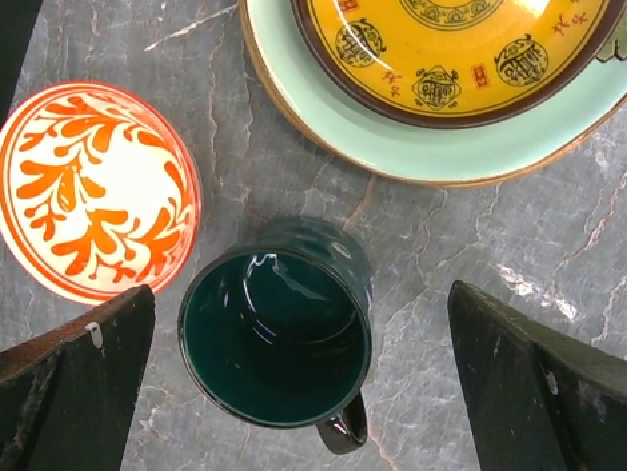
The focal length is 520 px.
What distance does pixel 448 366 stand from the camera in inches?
12.37

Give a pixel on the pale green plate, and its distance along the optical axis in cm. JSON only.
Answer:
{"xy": [312, 110], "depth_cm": 25.7}

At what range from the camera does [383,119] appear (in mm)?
252

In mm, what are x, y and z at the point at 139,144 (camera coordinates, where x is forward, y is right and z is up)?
(293, -98, 51)

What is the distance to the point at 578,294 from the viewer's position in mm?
292

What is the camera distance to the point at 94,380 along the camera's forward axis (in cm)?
10.7

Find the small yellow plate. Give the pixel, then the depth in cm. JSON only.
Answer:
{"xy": [466, 3], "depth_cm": 24.3}

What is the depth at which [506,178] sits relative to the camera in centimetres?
25.1

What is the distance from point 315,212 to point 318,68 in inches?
3.39

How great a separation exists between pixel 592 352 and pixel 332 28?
19.9cm

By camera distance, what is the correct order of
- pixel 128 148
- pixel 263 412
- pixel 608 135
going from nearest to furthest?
pixel 263 412, pixel 608 135, pixel 128 148

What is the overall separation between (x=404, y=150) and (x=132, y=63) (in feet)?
0.55

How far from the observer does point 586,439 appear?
0.254ft

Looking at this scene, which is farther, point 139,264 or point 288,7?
point 139,264

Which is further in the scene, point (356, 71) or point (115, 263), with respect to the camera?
point (115, 263)

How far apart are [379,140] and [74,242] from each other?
0.598 ft

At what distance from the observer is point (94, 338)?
0.353 feet

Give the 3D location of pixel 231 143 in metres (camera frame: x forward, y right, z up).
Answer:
(0.302, -0.048, 0.053)

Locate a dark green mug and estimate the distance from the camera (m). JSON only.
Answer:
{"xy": [276, 336], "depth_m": 0.316}

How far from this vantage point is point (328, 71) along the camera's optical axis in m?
0.25

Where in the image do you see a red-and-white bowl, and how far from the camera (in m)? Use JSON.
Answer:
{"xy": [95, 190], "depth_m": 0.305}
